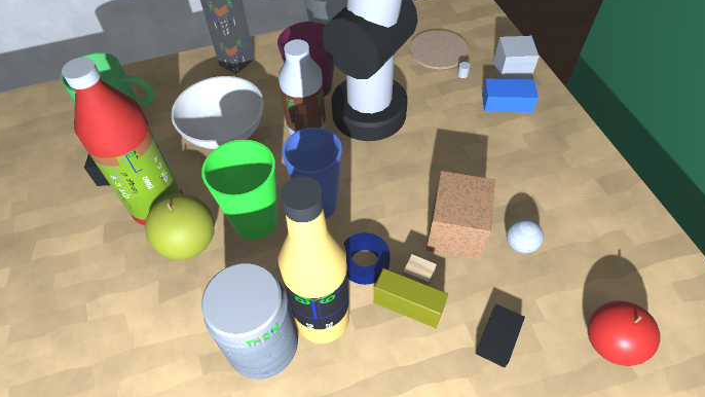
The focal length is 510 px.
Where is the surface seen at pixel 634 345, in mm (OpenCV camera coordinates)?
(262, 136, 480)

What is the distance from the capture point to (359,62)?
597mm

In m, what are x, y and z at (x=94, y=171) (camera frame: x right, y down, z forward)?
(-0.333, -0.035, 0.639)

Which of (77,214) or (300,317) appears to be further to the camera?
(77,214)

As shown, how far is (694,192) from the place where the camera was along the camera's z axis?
0.953 meters

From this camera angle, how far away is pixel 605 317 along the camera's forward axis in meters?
0.498

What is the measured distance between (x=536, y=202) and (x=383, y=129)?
0.215 metres

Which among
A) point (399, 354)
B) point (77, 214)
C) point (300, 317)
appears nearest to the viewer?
point (300, 317)

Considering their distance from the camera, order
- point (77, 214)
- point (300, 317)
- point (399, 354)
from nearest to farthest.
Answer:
point (300, 317)
point (399, 354)
point (77, 214)

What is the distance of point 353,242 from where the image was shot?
0.586m

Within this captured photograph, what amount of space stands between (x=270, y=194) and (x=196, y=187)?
6.17 inches

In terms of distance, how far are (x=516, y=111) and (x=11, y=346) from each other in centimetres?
69.3

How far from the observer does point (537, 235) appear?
1.866 ft

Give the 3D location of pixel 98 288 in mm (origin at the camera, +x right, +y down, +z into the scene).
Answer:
(-296, 105, 577)

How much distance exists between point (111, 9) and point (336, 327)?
2.899 ft

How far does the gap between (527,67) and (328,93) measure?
0.952 feet

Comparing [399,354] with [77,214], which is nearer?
[399,354]

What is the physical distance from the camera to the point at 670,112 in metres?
0.958

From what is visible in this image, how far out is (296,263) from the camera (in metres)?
0.412

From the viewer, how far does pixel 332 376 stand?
1.693ft

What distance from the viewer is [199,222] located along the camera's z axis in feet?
1.832

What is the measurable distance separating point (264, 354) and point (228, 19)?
0.483 metres
